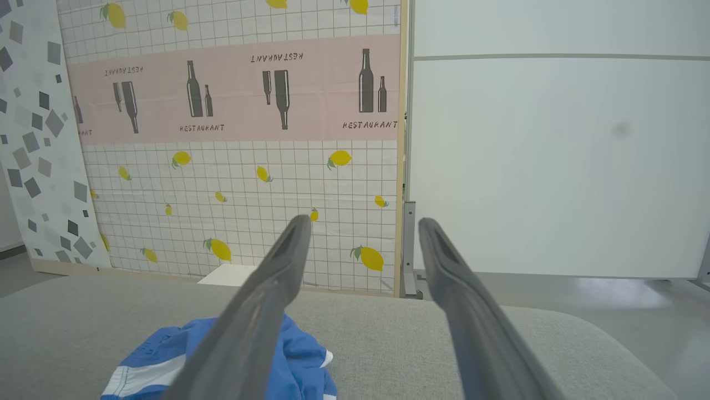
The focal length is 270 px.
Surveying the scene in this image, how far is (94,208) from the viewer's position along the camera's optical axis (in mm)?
1141

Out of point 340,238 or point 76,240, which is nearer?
point 340,238

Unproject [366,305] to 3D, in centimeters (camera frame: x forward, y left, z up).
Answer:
(46.2, -2.2, -18.0)

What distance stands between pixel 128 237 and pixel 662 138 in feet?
6.789

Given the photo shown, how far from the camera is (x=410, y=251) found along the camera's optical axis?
1083 millimetres

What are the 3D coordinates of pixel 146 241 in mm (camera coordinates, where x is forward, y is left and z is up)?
(1135, 867, -181)

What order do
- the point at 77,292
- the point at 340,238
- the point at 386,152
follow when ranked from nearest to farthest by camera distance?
1. the point at 77,292
2. the point at 386,152
3. the point at 340,238

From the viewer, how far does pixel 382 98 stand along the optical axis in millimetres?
855

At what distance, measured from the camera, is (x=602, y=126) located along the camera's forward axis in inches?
36.17

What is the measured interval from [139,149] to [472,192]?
1279 mm

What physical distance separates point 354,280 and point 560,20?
113.5 centimetres

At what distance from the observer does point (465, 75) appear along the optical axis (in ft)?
3.132

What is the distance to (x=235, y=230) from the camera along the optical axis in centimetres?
105.0

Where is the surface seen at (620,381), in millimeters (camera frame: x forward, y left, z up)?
(293, -304, -209)

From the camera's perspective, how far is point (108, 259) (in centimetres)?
119.7

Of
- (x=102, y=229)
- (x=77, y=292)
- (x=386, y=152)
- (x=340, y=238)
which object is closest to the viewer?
(x=77, y=292)

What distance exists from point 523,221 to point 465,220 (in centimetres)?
21.2

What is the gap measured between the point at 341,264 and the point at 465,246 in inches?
19.37

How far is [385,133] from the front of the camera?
0.877 meters

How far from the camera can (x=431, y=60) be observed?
96.3 centimetres

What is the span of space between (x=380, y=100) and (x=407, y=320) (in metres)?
0.660

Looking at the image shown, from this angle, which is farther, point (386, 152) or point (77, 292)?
point (386, 152)
